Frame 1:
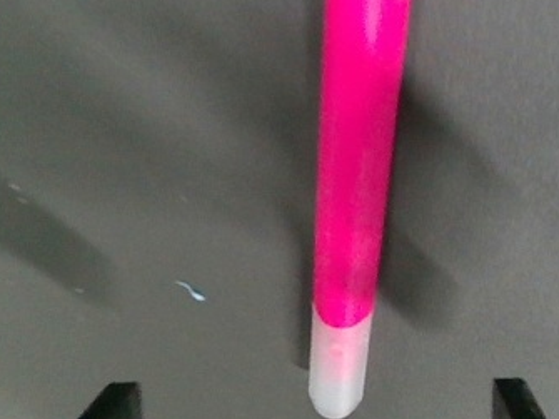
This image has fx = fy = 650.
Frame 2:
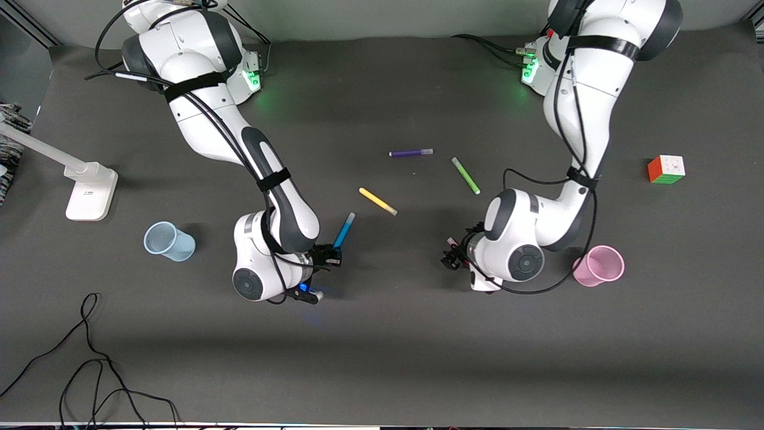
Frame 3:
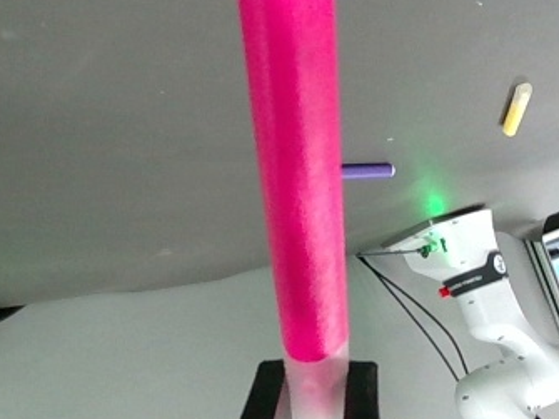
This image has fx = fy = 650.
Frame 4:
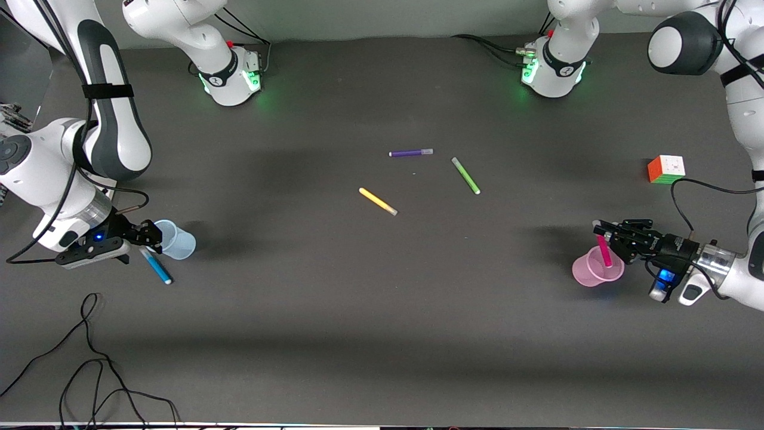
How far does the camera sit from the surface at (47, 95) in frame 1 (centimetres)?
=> Approximately 15.1 centimetres.
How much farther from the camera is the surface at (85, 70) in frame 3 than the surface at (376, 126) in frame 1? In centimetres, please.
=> 23.9 centimetres.
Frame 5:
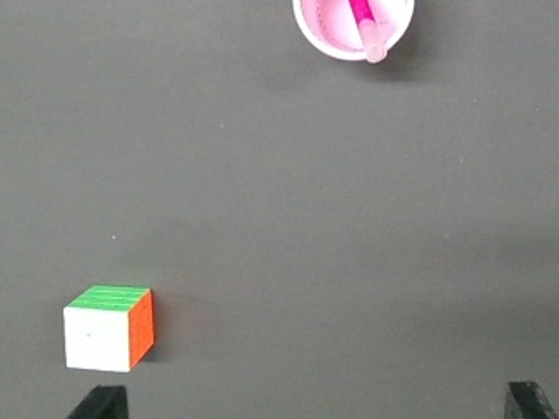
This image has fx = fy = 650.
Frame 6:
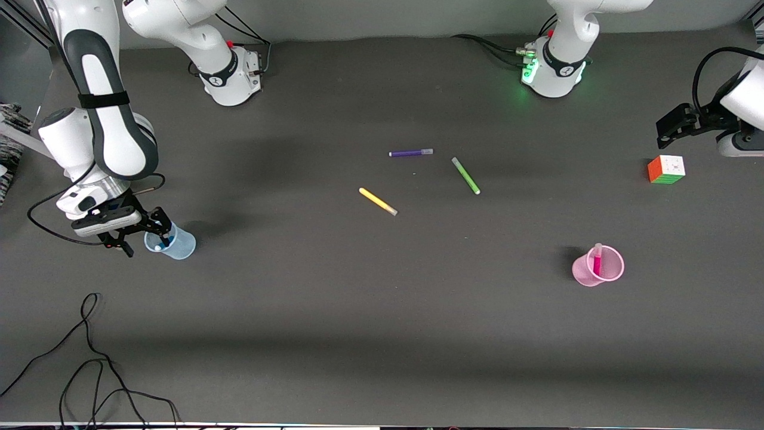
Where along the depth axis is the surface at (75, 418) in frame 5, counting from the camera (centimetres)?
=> Approximately 14.2 centimetres.
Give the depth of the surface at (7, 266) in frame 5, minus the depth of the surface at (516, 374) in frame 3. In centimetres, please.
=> -44.4 centimetres.
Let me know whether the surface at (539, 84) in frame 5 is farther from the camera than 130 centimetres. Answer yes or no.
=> No.
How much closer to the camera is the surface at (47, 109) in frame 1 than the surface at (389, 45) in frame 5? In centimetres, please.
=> 31.7 centimetres.
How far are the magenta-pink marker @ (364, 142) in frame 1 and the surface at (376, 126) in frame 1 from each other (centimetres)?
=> Approximately 0.4 centimetres.
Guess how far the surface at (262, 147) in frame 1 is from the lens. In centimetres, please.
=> Approximately 14.7 centimetres.
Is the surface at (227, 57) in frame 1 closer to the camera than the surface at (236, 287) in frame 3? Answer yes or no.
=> Yes.
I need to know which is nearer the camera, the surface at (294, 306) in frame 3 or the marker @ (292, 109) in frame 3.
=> The marker @ (292, 109) in frame 3.
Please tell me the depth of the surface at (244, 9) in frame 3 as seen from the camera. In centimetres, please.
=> Approximately 8.6 centimetres.
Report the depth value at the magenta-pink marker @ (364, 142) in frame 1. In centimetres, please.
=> Approximately 12.6 centimetres.
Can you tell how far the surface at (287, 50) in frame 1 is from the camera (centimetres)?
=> Approximately 13.2 centimetres.
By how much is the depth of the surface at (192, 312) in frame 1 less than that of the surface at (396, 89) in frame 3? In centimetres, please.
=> 32.8 centimetres.
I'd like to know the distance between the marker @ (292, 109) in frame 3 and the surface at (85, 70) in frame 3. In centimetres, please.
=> Approximately 29.7 centimetres.
